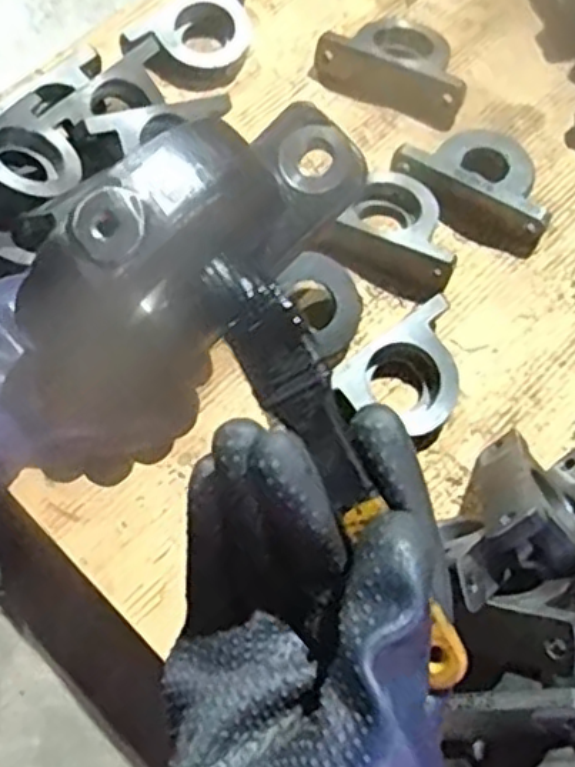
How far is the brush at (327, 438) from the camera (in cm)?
25.0
